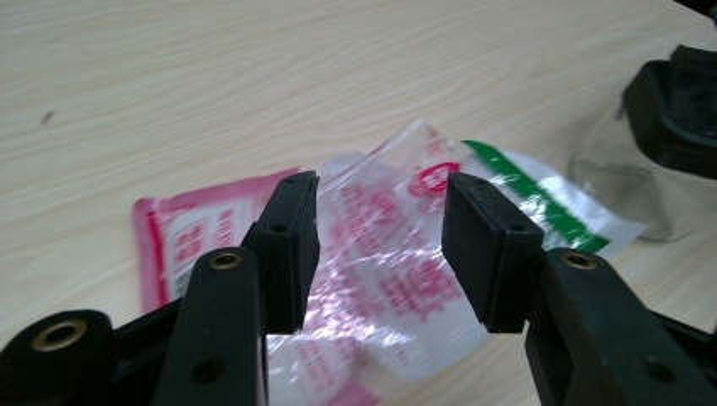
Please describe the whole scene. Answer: Two black gripper fingers reach over some crumpled plastic packaging on a light wood-grain surface. The packaging is mostly clear, white and pink with red printing, and one piece has a green stripe. A black object with a see-through part is at the right edge.
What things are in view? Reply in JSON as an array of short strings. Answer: ["black gripper fingers", "clear plastic packaging with red printing", "pink and white packet", "white wrapper with a green stripe", "black object with a clear part", "light wood-grain surface"]
The bag at pixel <386, 271> is how far from the camera? Round it. Answer: The depth is 0.17 m.
What distance separates the bag at pixel <386, 271> from the spot at pixel <122, 75>? Round it. Answer: Straight line: 0.29 m.
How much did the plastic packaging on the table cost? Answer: The photo can't show that.
